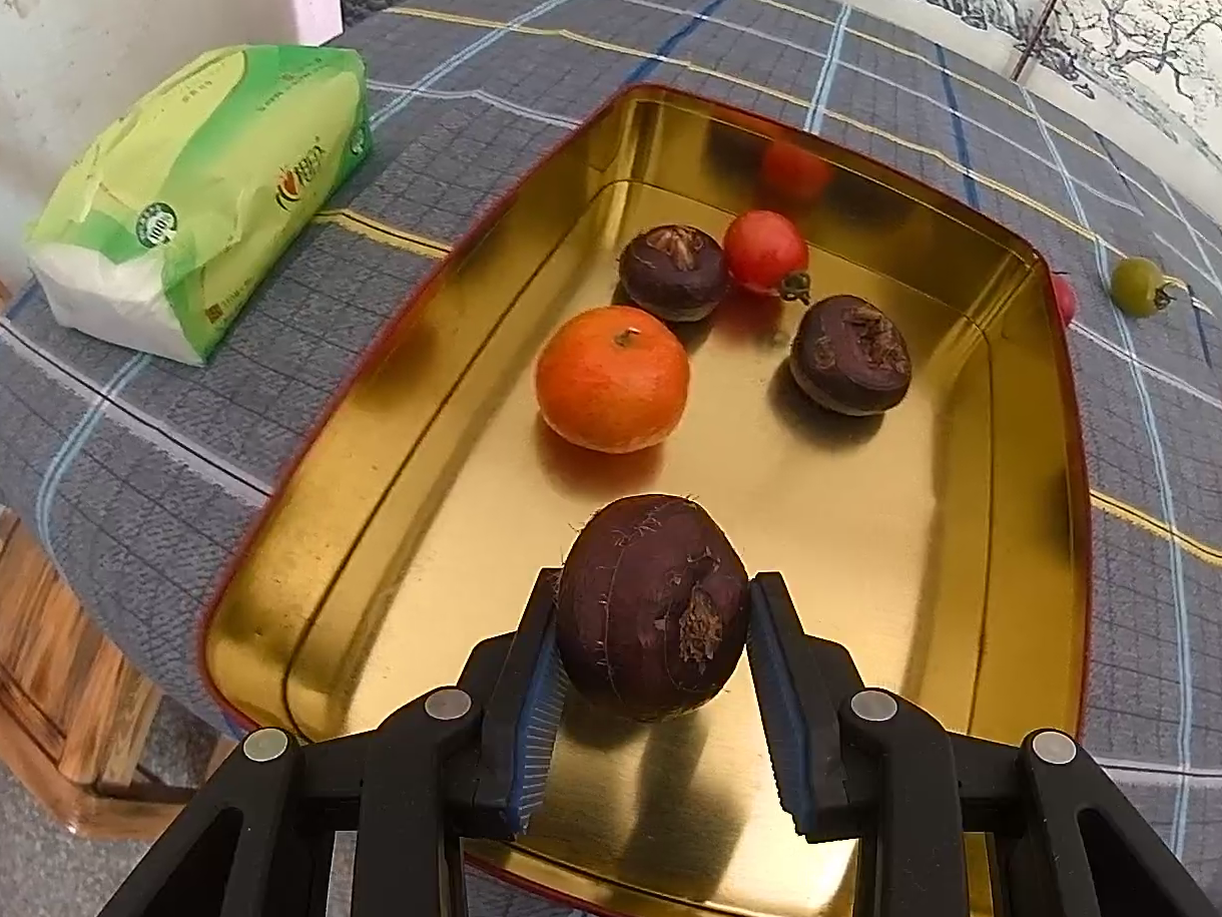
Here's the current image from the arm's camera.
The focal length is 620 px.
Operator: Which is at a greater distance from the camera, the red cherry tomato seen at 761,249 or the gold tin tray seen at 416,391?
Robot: the red cherry tomato
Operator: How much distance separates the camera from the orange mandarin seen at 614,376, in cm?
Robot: roughly 15.1 centimeters
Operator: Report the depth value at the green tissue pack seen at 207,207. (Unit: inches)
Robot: roughly 5.9 inches
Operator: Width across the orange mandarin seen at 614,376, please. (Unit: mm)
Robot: roughly 41 millimeters
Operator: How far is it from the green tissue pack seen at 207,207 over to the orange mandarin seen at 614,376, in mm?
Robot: roughly 146 millimeters
